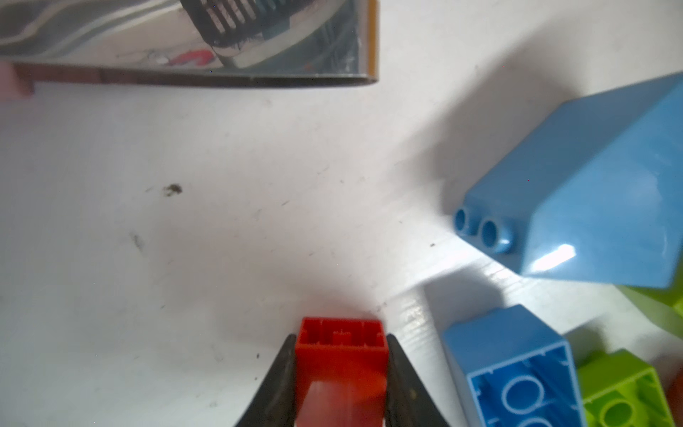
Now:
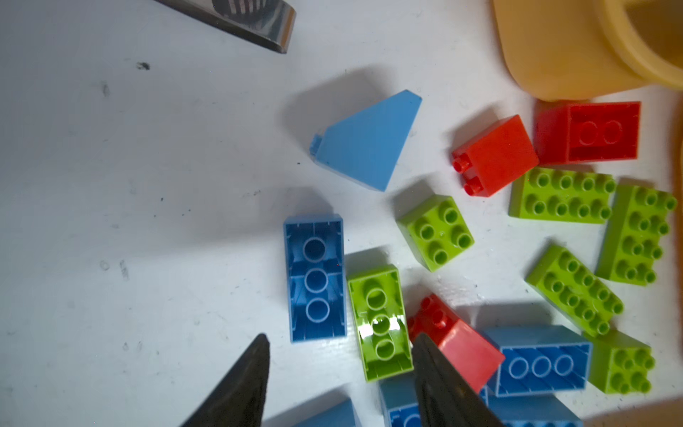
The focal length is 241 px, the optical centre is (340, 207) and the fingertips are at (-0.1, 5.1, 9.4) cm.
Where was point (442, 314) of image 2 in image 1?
out of view
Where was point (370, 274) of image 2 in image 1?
[606, 387]
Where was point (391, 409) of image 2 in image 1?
out of view
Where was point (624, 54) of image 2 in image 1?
out of view
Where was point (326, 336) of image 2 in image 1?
out of view
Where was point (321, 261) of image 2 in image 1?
[538, 409]
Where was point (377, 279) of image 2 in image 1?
[618, 390]
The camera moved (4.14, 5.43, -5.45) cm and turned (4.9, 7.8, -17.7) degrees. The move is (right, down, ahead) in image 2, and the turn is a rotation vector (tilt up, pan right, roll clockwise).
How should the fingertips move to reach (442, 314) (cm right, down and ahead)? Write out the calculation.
In image 1: out of view, so can't triangulate
Depth ≈ 14.1 cm
Right of the camera ≈ 6.0 cm
Down from the camera ≈ 5.8 cm
Offset = (right, down, depth) − fingertips = (6.0, 5.8, 14.1) − (-0.1, 5.1, 9.4) = (6.1, 0.7, 4.7) cm
Between the fingers? no
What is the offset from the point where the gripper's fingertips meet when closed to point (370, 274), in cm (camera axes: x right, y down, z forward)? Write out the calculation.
In image 1: (606, 387)
Lens distortion: small
Without the rotation = (606, 387) rotated by (-4.9, -7.8, 17.7) degrees = (496, 464)
Parallax in y = 464 − 274 = 190 px
Pixels from centre = 464 − 207 = 257 px
Depth = (focal length × move down − pixels from centre × move ahead) / parallax = (241 × 5.43 − 257 × (-5.45)) / 190 = (1308.63 − (-1400.65)) / 190 = 2709.28 / 190 = 14.3 cm
Right of the camera ≈ 1.8 cm
Down from the camera ≈ 3.7 cm
Offset = (right, down, depth) − fingertips = (1.8, 3.7, 14.3) − (-0.1, 5.1, 9.4) = (1.9, -1.4, 4.9) cm
Between the fingers? no
